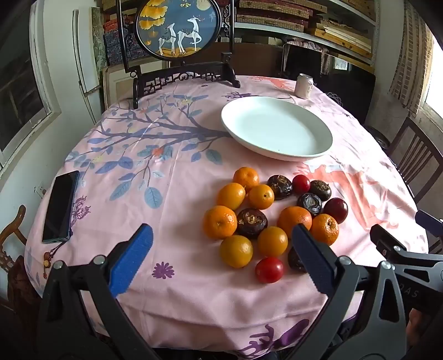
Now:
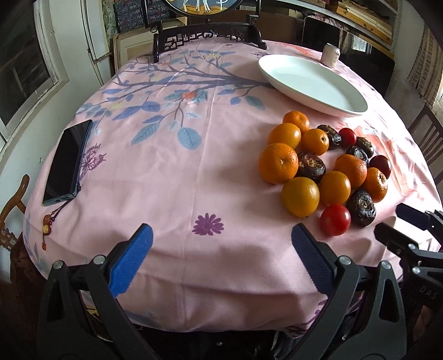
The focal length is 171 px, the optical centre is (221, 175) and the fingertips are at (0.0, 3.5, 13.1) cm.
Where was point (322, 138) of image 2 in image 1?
[265, 195]
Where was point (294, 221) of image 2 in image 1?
[231, 270]
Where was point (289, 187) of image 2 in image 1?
[223, 245]
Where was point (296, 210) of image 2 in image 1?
[231, 263]
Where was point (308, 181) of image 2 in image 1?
[241, 239]
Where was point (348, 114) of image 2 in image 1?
[307, 158]
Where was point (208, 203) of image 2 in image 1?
[164, 254]
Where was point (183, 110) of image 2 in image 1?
[150, 169]
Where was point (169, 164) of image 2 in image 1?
[137, 221]
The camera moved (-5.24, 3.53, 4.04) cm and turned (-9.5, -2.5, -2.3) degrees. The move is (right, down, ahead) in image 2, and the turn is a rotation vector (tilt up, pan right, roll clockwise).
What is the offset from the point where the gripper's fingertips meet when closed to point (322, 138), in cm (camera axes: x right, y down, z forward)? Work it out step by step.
Same point in image 1: (265, 195)
Lens distortion: too large to triangulate
Depth by eye ≈ 17.0 cm
Right of the camera ≈ 11.8 cm
Down from the camera ≈ -4.3 cm
From the fingertips = (right, down, depth) - fingertips = (11.8, -4.3, 17.0) - (0.0, 3.5, 13.1) = (11.8, -7.8, 3.9) cm
If I closed now, would that point be between the fingertips? no
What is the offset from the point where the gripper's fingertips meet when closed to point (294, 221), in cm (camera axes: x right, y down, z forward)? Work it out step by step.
Same point in image 1: (231, 270)
Lens distortion: too large to triangulate
Depth by eye ≈ 14.7 cm
Right of the camera ≈ 6.9 cm
Down from the camera ≈ 4.3 cm
From the fingertips = (right, down, depth) - fingertips = (6.9, 4.3, 14.7) - (0.0, 3.5, 13.1) = (6.9, 0.8, 1.6) cm
If I closed now, would that point be between the fingertips? no
